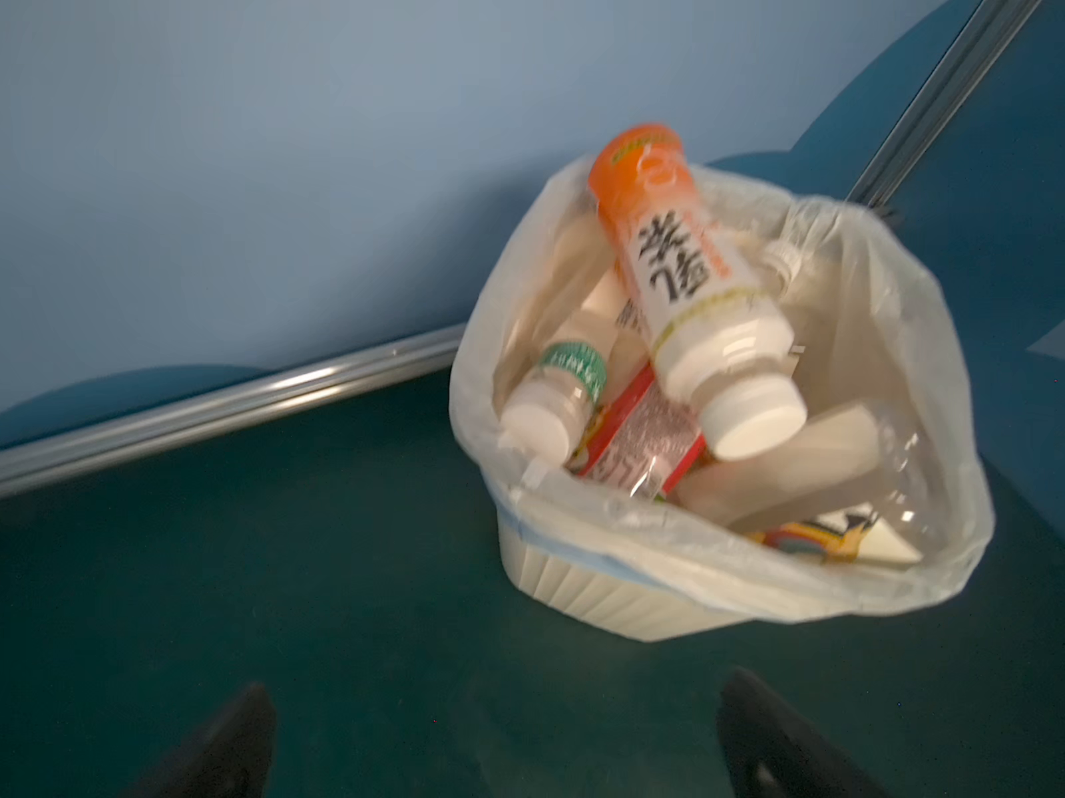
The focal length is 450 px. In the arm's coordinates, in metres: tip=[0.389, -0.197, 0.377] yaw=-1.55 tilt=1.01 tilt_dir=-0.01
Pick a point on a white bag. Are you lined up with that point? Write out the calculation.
White bag: pixel (884, 350)
Where the gripper would land if lowered straight down: (476, 698)
Offset right in the picture ~ 0.226 m
Offset up in the picture ~ 0.156 m
Picture right, in the arm's axes = (cos(yaw), sin(yaw)) = (cos(-1.55), sin(-1.55)) = (0.021, -1.000)
Picture up, in the arm's axes = (-sin(yaw), cos(yaw)) = (1.000, 0.021)
Move = offset right * picture right + offset up * picture up = 0.226 * (0.021, -1.000) + 0.156 * (1.000, 0.021) = (0.161, -0.223) m
Target = tip + move = (0.389, -0.197) + (0.161, -0.223) = (0.550, -0.420) m
Length of the move = sqrt(0.161**2 + (-0.223)**2) = 0.275 m
Lined up (within 0.02 m)? 0.275 >= 0.02, so no
